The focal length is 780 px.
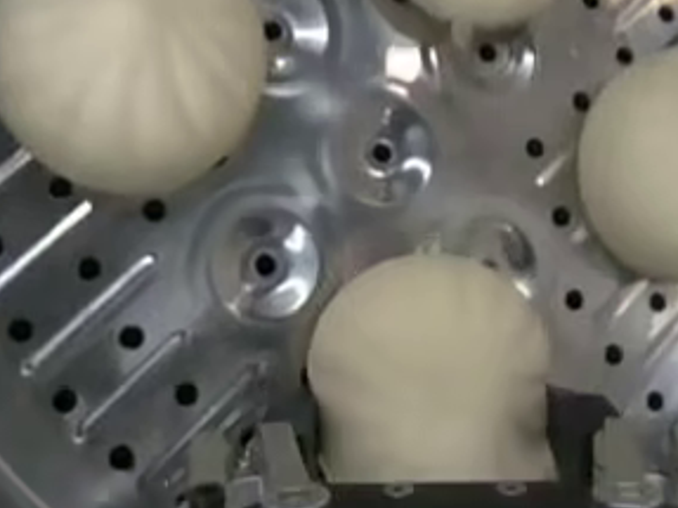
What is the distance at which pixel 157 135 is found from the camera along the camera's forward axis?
20.4 centimetres

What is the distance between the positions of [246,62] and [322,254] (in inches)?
2.43

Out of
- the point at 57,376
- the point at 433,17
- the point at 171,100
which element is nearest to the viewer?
the point at 171,100

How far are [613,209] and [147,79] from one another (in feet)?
0.46

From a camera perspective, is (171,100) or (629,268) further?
(629,268)

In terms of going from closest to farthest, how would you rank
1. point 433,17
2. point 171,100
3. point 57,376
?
point 171,100
point 57,376
point 433,17

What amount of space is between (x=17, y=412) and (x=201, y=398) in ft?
0.16

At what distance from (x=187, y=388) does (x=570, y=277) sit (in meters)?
0.13

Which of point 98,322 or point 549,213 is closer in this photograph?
point 98,322

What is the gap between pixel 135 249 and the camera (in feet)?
0.76

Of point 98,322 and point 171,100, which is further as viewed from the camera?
point 98,322

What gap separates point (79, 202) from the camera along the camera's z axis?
23.0 cm

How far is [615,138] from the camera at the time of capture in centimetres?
22.8

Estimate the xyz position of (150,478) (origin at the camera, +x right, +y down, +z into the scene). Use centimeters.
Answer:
(-5.3, 6.4, 22.8)

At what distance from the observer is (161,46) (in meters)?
0.20

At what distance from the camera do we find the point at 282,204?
24.0 centimetres

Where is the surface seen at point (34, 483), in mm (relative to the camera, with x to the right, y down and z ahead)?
(-82, 62, 217)

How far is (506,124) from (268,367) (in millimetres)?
110

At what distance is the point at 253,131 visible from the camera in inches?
9.44

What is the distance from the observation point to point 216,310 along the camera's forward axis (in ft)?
0.77

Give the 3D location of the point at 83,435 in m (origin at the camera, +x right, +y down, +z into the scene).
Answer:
(-0.071, 0.051, 0.225)

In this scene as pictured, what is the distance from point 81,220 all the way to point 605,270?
0.17m

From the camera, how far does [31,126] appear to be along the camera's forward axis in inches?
8.02
